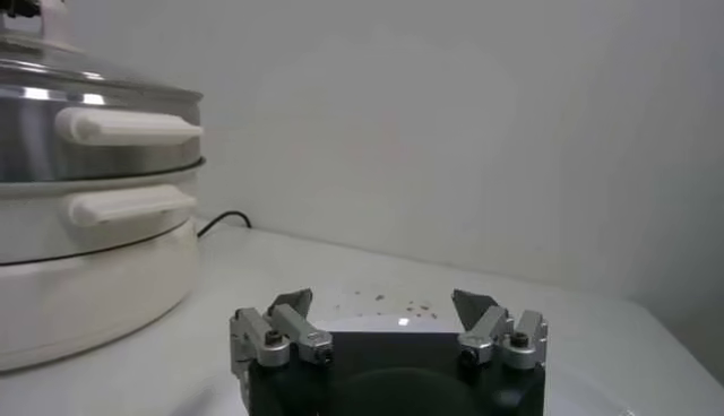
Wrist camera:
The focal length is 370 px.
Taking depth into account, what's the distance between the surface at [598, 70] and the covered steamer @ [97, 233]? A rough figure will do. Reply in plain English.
My estimate is 22 inches.
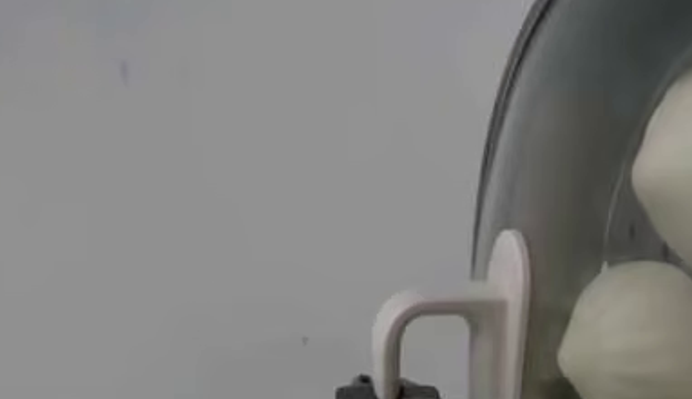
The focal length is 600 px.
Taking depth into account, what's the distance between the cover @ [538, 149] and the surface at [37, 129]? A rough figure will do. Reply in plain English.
My estimate is 16 inches.
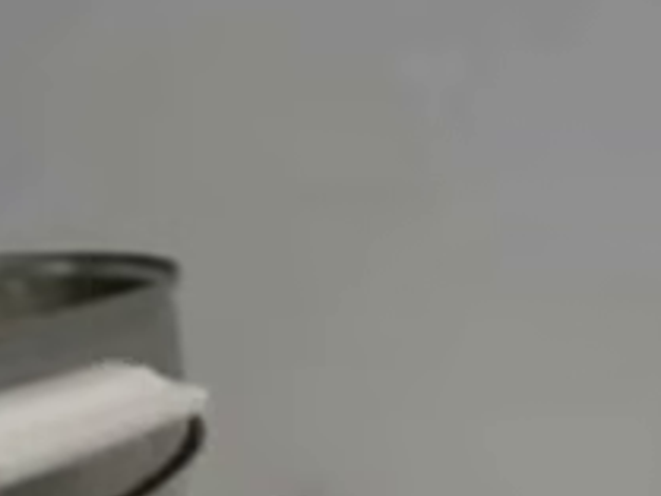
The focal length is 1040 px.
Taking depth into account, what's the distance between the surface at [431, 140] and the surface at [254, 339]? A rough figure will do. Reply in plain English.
My estimate is 7 inches.
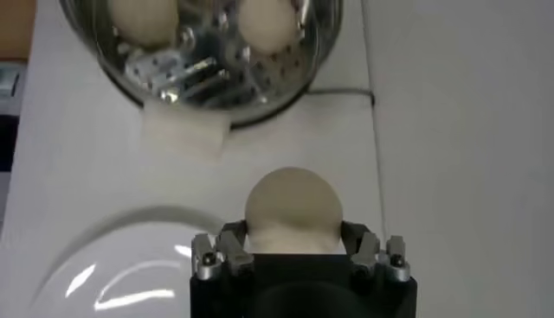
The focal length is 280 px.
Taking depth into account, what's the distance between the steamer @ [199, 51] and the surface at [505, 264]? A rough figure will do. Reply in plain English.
My estimate is 17 inches.
